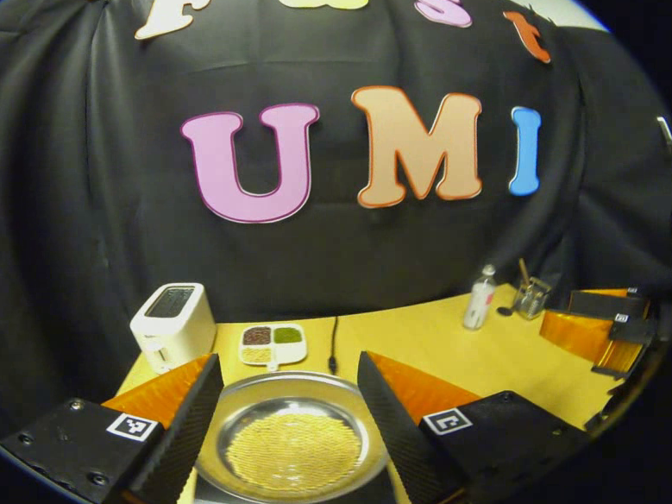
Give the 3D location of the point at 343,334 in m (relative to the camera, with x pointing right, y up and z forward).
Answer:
(0.025, -0.234, 0.665)

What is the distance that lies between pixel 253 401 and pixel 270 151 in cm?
54.1

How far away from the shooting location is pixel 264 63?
0.44 meters

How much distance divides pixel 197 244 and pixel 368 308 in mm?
495

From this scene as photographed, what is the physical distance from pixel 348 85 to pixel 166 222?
55.4 centimetres

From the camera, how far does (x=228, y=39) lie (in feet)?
1.32

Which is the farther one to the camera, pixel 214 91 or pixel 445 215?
pixel 445 215

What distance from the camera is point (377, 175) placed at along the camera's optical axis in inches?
22.68

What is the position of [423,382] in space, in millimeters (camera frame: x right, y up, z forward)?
(42, -67, 108)

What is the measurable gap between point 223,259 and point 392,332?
472mm

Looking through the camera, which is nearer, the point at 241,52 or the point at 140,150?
the point at 241,52

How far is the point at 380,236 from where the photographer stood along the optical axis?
2.159ft

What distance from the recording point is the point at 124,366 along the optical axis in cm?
60.5

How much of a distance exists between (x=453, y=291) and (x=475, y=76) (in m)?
0.69

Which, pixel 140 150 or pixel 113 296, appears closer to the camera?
pixel 140 150

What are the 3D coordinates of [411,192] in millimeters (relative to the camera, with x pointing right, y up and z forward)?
(181, 152, 615)

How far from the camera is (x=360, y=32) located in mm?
432

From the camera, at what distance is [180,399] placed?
8.4 cm

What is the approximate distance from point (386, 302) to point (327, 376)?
1.343 feet

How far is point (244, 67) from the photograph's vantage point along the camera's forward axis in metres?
0.44

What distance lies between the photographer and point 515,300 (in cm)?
68.6
